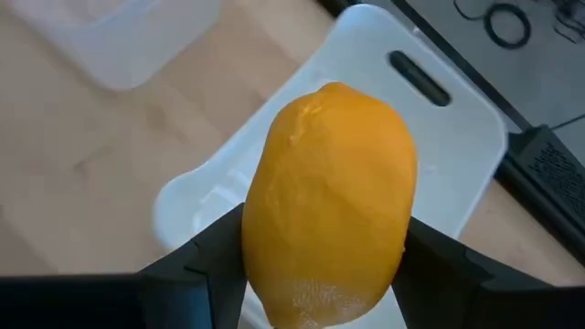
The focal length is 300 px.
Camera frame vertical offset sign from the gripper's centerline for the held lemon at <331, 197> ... Up.
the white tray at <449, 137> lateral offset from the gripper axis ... Right by 10.9 cm.
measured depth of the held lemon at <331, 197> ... 7.2 cm.
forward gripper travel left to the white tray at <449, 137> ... 12.7 cm.
